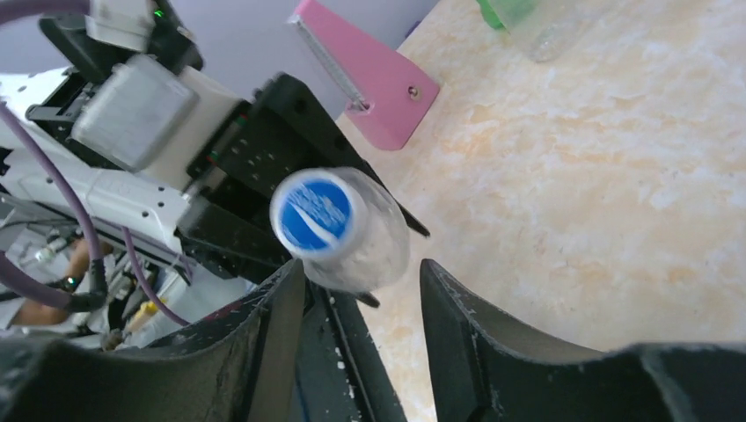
how far the bottle at pixel 340,228 from gripper fingers
(A) 1 cm
(B) 2 cm
(C) 3 cm
(C)
